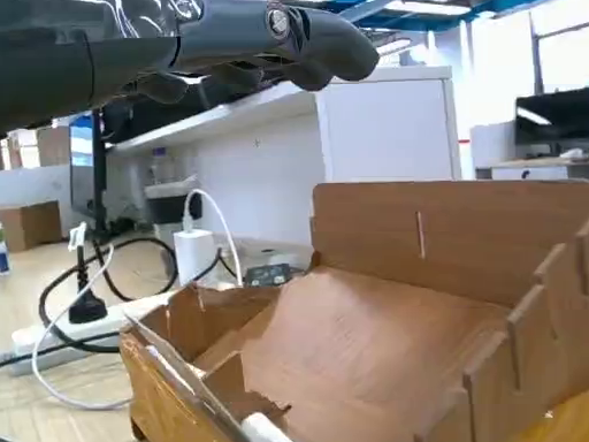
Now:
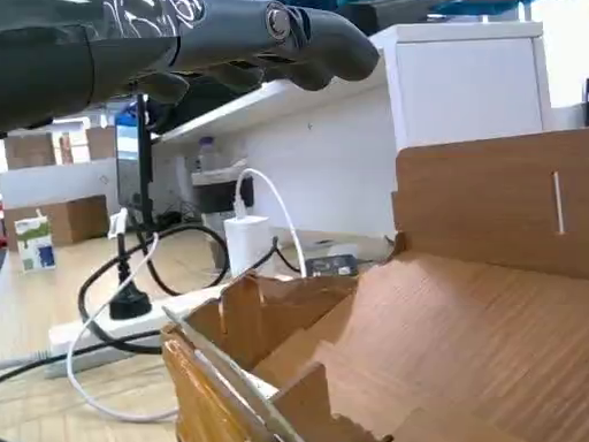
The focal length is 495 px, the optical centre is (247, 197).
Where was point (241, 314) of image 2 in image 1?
[184, 317]
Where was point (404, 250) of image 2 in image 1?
[318, 265]
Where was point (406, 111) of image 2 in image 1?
[332, 138]
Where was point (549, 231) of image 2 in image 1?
[416, 255]
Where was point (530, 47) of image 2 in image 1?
[441, 87]
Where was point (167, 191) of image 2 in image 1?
[119, 198]
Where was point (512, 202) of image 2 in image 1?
[392, 231]
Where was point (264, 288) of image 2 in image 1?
[203, 296]
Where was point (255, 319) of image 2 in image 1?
[196, 321]
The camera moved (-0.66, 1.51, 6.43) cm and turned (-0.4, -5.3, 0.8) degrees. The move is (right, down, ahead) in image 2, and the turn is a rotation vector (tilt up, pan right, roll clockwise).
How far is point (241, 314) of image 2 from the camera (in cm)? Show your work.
Match in image 1: (184, 317)
Lens distortion: small
With the camera's turn undone = (184, 317) rotated by (0.4, 5.3, -0.8) degrees = (232, 313)
Disparity in x = 232 - 241 = -9 px, too small to triangulate
Estimated depth ~ 26.6 cm
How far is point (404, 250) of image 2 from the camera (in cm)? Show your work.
Match in image 1: (318, 265)
Lens distortion: small
With the camera's turn undone = (318, 265) rotated by (0.4, 5.3, -0.8) degrees = (366, 261)
Disparity in x = 366 - 404 = -38 px
Pixels from centre = 366 - 247 = 119 px
Depth = (focal length * move right - pixels from centre * move ahead) / disparity = (495 * (-0.66) - 119 * 6.43) / (-38) = (-326.7 - 765.17) / (-38) = -1091.87 / (-38) = 28.7 cm
